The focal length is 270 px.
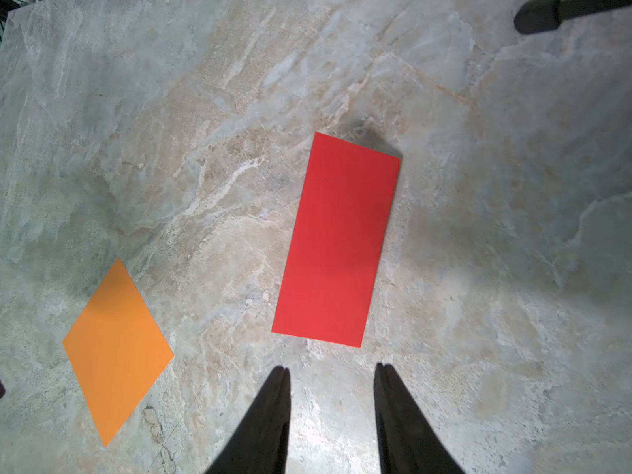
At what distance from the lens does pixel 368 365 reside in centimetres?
17.1

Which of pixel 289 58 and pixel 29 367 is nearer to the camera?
pixel 289 58

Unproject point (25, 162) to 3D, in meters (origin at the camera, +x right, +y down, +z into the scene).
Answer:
(-0.379, -0.091, 0.364)

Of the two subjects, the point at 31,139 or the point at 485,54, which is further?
the point at 31,139

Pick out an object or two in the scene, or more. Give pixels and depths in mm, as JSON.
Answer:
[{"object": "folded red paper", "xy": [337, 239], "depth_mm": 168}]

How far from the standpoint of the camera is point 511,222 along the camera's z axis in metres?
0.15

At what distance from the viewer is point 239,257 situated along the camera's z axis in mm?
216

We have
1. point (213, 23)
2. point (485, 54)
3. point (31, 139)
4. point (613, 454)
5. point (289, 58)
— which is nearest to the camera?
point (613, 454)

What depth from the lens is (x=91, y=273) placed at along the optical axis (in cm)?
28.7

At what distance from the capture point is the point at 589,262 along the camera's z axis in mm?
132

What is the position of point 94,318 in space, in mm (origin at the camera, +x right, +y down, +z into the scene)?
(-222, 76, 279)

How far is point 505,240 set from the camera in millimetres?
147

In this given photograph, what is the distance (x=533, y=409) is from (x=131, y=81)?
421 mm

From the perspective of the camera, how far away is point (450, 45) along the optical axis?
166 millimetres

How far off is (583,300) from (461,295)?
5.7 centimetres

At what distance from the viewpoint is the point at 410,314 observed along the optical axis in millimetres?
163

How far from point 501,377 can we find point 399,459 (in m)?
0.11

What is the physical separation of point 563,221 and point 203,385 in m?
0.27
